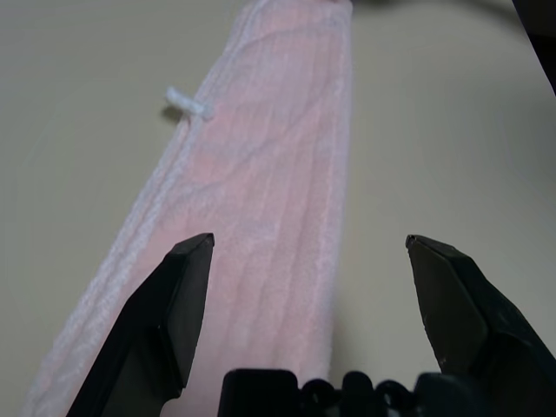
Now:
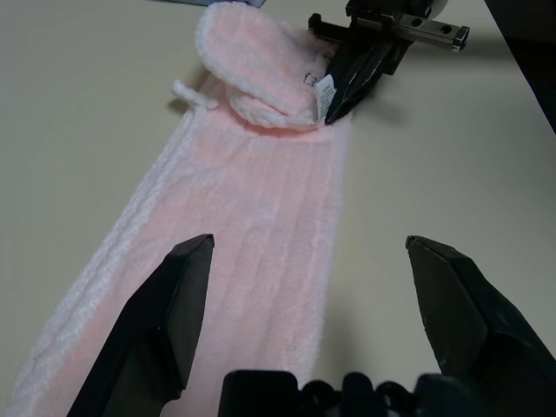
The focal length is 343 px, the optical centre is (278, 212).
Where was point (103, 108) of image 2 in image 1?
[94, 118]
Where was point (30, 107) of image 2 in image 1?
[17, 119]
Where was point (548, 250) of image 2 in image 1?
[554, 266]
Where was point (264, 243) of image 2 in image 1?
[267, 267]
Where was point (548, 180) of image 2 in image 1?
[553, 189]
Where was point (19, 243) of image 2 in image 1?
[12, 273]
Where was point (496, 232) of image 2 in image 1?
[502, 247]
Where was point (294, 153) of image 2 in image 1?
[294, 167]
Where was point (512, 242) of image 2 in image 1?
[518, 258]
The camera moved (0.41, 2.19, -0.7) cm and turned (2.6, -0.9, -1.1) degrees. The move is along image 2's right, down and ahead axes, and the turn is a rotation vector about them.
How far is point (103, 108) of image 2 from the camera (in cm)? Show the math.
In image 1: (94, 118)
Lens distortion: small
Corrected for the turn = (94, 118) rotated by (-2.6, 0.9, 1.1) degrees = (105, 132)
Parallax in y = 132 - 108 = 24 px
Pixels from centre = 132 - 212 = -80 px
Depth = (focal length · move down - pixels from centre · move ahead) / parallax = (343 · 2.19 - (-80) · (-0.7)) / 24 = (751.17 - 56) / 24 = 695.17 / 24 = 29.0 cm
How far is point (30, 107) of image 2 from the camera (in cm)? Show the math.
In image 1: (17, 119)
Lens distortion: small
Corrected for the turn = (17, 119) rotated by (-2.6, 0.9, 1.1) degrees = (30, 132)
Parallax in y = 132 - 107 = 25 px
Pixels from centre = 132 - 212 = -80 px
Depth = (focal length · move down - pixels from centre · move ahead) / parallax = (343 · 2.19 - (-80) · (-0.7)) / 25 = (751.17 - 56) / 25 = 695.17 / 25 = 27.8 cm
